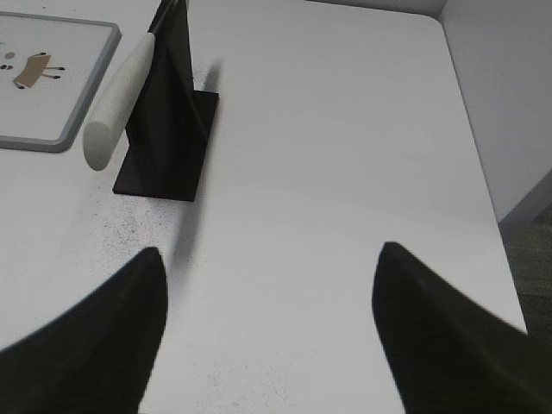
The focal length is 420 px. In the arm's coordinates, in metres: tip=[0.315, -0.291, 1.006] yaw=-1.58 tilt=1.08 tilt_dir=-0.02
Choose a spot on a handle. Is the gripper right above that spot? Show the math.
Handle: at (108, 120)
Where the gripper would land: below the image
Gap right in the image ~ -0.096 m
Gap up in the image ~ 0.140 m
Image right, in the arm's axes = (cos(yaw), sin(yaw)) = (cos(-1.58), sin(-1.58)) = (-0.009, -1.000)
Image up, in the arm's axes = (-sin(yaw), cos(yaw)) = (1.000, -0.009)
Move = gap right * image right + gap up * image up = -0.096 * (-0.009, -1.000) + 0.140 * (1.000, -0.009) = (0.141, 0.095) m
Goal = tip + move = (0.315, -0.291) + (0.141, 0.095) = (0.456, -0.196) m
Length of the move = sqrt(0.141**2 + 0.095**2) = 0.170 m
Lined up (within 0.02 m)? 0.170 >= 0.02, so no
